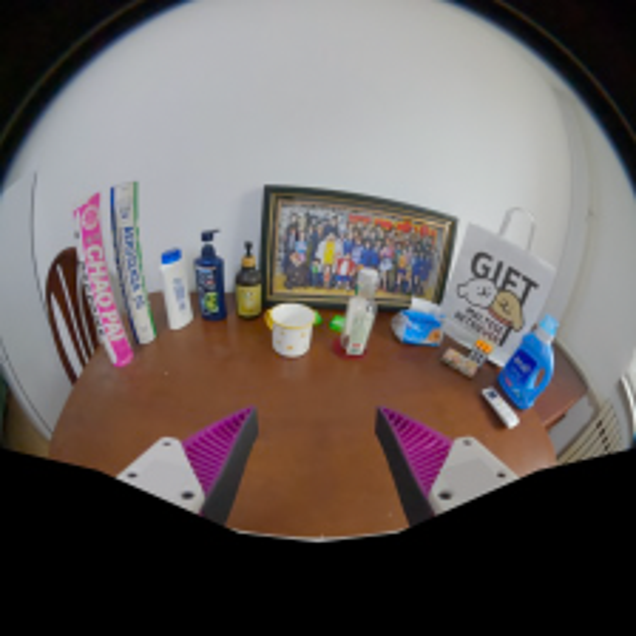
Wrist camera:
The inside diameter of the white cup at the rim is 8.7cm.
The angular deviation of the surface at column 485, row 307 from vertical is 3 deg.
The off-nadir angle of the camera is 57 deg.
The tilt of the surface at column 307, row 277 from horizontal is 81 deg.
